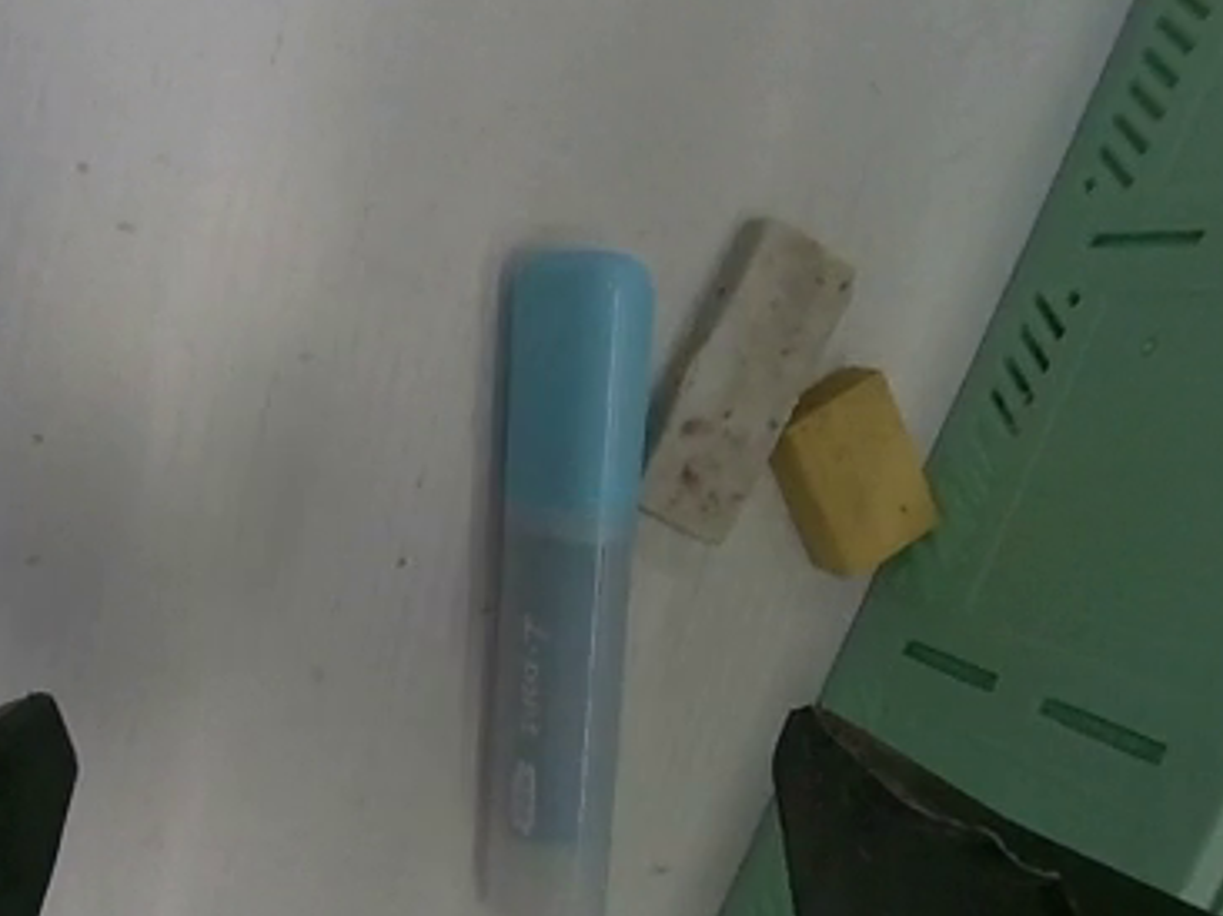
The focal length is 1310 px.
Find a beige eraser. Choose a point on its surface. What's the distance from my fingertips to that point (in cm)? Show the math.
Where the fingertips would meet: at (416, 733), depth ~ 14.9 cm
Beige eraser: at (746, 422), depth ~ 22.5 cm
Ahead = object depth - fingertip depth = 22.5 - 14.9 = 7.6 cm
Right of the fingertips ~ 5.3 cm
Down from the fingertips ~ -4.5 cm
Straight-line distance = sqrt(ahead**2 + right**2 + down**2) = sqrt(7.6**2 + 5.3**2 + (-4.5)**2) = 10.3 cm
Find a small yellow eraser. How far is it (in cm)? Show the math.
Pixel: (850, 469)
Edge pixels: (813, 386), (885, 559)
Span in pixels = sqrt((885 - 813)**2 + (559 - 386)**2) = 187 px
Real span ~ 3.4 cm
Distance from the camera = focal length * real span / span in pixels = 1310 * 3.4 / 187 = 23.8 cm
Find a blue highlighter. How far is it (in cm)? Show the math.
Pixel: (556, 636)
Edge pixels: (493, 595), (626, 600)
Span in pixels = sqrt((626 - 493)**2 + (600 - 595)**2) = 133 px
Real span ~ 2.3 cm
Distance from the camera = focal length * real span / span in pixels = 1310 * 2.3 / 133 = 22.7 cm
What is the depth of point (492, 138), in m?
0.212
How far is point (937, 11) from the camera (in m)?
0.232
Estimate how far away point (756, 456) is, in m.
0.227
